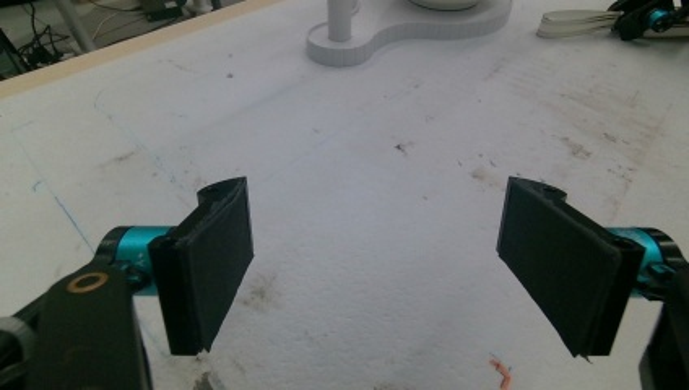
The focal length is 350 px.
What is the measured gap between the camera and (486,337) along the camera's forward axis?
151 mm

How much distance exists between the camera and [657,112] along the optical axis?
26.4 centimetres

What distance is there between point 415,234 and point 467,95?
0.484ft

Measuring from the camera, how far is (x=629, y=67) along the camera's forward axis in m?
0.31

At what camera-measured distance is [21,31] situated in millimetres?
1561

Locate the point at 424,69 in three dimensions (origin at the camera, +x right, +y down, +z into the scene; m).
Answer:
(0.069, -0.109, 0.304)

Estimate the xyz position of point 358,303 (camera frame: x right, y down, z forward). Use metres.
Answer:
(0.006, 0.049, 0.160)

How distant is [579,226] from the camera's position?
0.249 feet

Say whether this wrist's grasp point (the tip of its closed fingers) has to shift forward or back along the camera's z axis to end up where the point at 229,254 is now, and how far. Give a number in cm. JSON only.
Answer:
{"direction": "back", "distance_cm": 2.5}

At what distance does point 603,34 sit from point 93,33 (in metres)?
2.13

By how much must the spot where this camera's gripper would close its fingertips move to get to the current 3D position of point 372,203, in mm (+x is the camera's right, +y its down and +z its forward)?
(6, -3, 87)

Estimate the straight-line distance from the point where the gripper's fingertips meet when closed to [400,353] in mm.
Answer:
68

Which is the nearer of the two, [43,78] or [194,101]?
[194,101]

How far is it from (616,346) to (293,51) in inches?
12.14

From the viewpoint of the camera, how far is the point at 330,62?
303 millimetres

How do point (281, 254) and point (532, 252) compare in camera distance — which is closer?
point (532, 252)

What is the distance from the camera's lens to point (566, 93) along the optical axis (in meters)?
0.28

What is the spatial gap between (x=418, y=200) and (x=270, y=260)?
8.9 centimetres

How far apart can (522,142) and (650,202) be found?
79mm

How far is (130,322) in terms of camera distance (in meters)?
0.06

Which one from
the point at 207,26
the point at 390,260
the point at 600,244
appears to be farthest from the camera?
the point at 207,26

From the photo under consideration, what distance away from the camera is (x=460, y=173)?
0.715 feet

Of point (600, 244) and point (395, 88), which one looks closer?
point (600, 244)

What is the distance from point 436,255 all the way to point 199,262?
131 mm

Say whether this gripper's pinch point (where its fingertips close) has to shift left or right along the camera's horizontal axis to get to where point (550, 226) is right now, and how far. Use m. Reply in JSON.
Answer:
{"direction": "right", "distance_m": 0.040}

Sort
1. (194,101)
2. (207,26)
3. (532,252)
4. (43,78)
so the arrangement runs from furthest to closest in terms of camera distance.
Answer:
(207,26), (43,78), (194,101), (532,252)

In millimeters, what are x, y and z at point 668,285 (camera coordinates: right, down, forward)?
(65, 18, 70)
